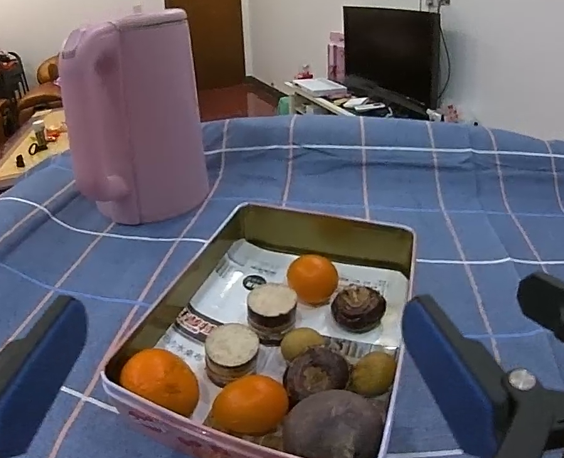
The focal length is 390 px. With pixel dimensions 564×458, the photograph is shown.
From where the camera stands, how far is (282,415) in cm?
19.5

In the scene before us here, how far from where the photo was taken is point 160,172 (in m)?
0.38

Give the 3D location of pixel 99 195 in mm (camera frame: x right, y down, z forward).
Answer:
(-166, -28, 321)

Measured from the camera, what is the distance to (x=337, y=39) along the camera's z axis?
2205 mm

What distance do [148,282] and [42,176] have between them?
0.25m

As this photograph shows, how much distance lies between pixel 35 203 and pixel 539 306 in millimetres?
453

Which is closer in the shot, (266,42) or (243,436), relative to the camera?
(243,436)

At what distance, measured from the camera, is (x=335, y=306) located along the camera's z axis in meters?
0.27

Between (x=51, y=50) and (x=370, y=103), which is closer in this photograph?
(x=370, y=103)

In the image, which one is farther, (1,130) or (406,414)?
(1,130)

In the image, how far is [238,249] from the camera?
33.8 centimetres

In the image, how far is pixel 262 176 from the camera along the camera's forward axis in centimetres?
46.3

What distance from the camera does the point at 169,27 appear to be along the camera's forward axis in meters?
0.32

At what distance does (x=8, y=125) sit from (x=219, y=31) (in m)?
2.53

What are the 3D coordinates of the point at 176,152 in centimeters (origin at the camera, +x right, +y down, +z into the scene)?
(-11.0, -8.0, 38.5)

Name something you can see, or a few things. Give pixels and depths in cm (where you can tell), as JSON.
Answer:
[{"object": "pink tin", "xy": [404, 263]}, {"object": "big dark purple root", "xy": [335, 430], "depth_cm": 15.5}, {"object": "tall pink kettle", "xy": [135, 112], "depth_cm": 33.3}]

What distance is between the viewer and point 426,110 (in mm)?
1565

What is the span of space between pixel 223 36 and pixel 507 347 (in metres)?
4.44
